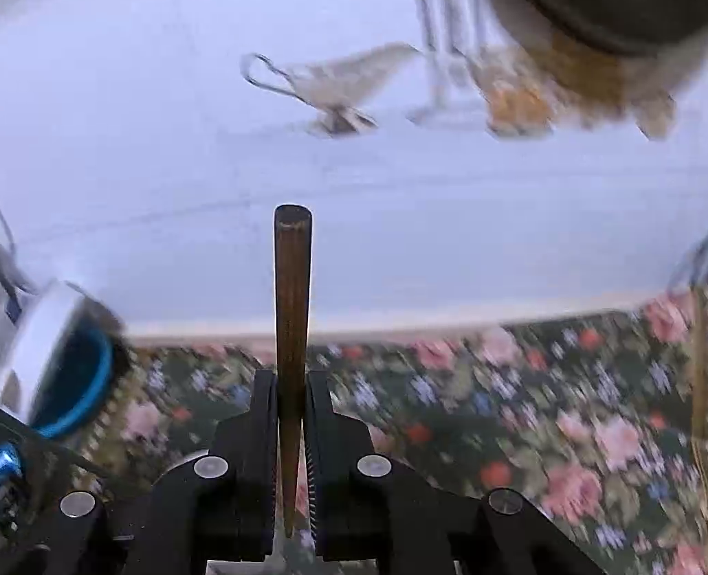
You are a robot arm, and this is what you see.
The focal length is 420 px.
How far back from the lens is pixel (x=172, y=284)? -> 44.5 cm.
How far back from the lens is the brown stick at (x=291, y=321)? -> 9.3 cm.
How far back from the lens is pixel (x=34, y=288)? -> 46.9 cm.
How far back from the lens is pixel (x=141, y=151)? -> 33.4 cm.
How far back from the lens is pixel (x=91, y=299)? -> 47.4 cm.
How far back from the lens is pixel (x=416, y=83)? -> 29.1 cm.
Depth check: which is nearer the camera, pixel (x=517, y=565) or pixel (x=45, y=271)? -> Pixel (x=517, y=565).
